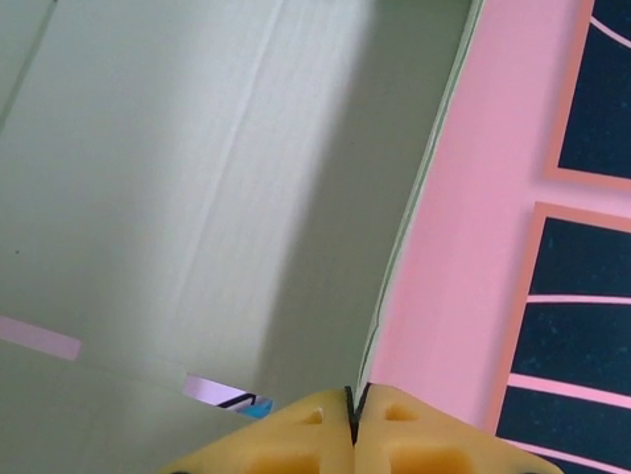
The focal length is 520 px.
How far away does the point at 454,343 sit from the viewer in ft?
1.51

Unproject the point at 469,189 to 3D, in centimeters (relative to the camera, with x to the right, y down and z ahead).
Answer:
(13.9, -4.3, 46.3)

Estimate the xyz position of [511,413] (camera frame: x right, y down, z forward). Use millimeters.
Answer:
(168, 152, 439)

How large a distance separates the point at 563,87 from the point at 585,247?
13.9cm

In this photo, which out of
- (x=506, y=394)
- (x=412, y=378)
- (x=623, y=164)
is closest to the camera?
(x=623, y=164)

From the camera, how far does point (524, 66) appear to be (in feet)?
1.47

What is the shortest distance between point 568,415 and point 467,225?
0.18 meters

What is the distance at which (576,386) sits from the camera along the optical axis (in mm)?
420

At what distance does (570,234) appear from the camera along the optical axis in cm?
42.8

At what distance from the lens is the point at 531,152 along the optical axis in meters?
0.44

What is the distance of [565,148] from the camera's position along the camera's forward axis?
43.3 cm

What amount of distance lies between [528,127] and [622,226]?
114 mm

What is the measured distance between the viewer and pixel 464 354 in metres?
0.46

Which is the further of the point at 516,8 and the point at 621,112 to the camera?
the point at 516,8

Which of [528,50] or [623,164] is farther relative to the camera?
[528,50]

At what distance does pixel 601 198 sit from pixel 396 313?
20.2 centimetres

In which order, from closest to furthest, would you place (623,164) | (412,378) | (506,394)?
(623,164) → (506,394) → (412,378)

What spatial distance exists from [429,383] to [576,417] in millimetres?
123

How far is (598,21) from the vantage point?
16.81 inches

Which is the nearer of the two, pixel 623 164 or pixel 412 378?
pixel 623 164

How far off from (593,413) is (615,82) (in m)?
0.28

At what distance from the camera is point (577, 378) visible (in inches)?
16.55

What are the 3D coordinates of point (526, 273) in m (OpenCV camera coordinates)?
(0.182, 0.032, 0.440)
